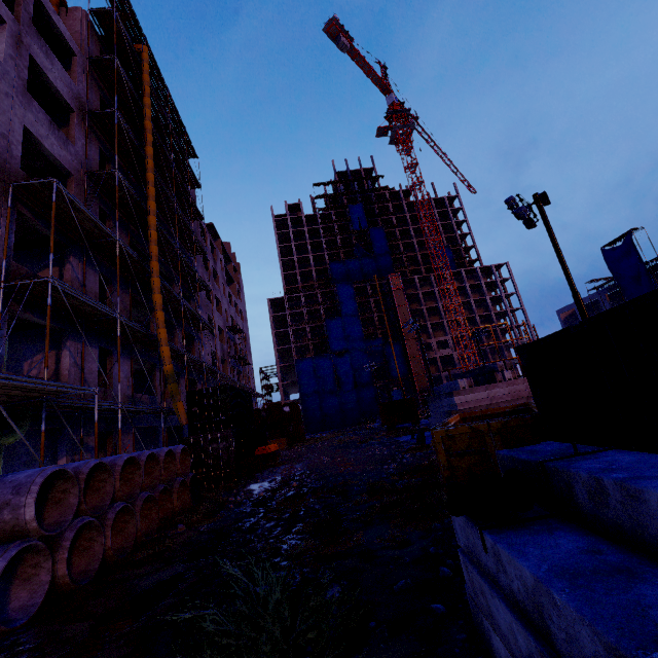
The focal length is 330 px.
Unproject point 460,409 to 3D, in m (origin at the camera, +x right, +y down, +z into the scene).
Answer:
(6.38, 3.93, 16.02)

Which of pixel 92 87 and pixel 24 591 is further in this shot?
pixel 92 87

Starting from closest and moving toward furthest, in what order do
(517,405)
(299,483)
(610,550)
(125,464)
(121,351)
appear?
(610,550) < (517,405) < (125,464) < (299,483) < (121,351)

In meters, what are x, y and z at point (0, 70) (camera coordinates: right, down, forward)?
(-12.58, -9.90, 12.60)

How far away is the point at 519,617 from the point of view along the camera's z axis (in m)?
2.05

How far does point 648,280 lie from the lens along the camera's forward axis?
34.7 meters

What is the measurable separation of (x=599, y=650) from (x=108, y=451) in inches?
748

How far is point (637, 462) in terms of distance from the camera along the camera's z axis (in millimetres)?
2154

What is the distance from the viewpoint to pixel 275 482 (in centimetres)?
1505

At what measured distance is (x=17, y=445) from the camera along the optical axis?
13.1 m

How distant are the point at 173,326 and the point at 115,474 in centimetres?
2036

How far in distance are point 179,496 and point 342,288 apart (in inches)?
2653

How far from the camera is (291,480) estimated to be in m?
14.7

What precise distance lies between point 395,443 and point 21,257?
72.4 feet

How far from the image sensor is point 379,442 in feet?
76.0

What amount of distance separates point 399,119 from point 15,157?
85.1 m

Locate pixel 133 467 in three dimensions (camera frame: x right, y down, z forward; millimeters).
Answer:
(-5316, 3753, 8930)

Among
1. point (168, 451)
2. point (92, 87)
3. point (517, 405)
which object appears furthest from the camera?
point (92, 87)

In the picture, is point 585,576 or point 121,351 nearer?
point 585,576

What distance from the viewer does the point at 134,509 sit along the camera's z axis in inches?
327

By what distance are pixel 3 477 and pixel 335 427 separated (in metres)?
65.1

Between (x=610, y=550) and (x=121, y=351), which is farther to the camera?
(x=121, y=351)

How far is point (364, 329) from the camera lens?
244 feet
